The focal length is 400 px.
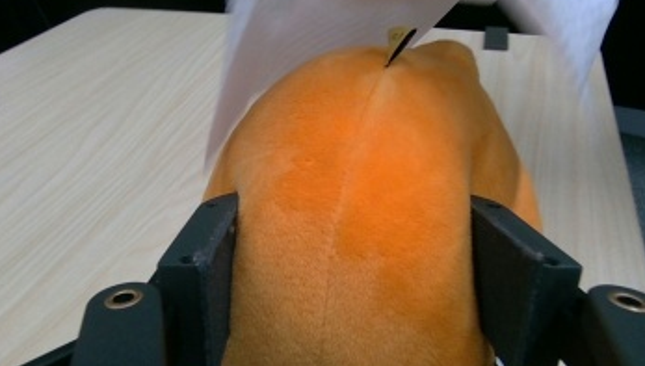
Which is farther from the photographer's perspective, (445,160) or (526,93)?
(526,93)

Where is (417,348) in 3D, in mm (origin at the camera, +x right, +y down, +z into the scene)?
(16, 29, 69)

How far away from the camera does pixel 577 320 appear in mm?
59

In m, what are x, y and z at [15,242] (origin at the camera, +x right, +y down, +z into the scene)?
(-0.181, 0.035, 0.230)

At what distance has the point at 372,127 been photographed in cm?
8.7

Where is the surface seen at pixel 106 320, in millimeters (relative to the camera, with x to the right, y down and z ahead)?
(-32, 20, 57)

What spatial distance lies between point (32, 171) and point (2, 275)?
94mm

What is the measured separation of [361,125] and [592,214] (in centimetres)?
19.2

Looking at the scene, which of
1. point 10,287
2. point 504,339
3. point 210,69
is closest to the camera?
point 504,339

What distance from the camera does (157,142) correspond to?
0.969 ft

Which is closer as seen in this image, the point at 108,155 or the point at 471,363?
the point at 471,363

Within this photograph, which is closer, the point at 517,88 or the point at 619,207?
the point at 619,207

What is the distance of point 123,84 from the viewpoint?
367 millimetres

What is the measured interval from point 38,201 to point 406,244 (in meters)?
0.269

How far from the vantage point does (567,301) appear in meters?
0.061

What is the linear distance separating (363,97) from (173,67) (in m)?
0.342

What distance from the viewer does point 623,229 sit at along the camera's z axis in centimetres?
21.0

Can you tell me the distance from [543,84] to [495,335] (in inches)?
11.88

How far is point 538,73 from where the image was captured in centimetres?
33.1

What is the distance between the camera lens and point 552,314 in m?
0.063

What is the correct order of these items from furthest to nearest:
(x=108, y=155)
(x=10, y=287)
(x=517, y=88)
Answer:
(x=517, y=88)
(x=108, y=155)
(x=10, y=287)

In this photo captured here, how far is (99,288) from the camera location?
0.664 feet

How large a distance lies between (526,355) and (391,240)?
2.9cm
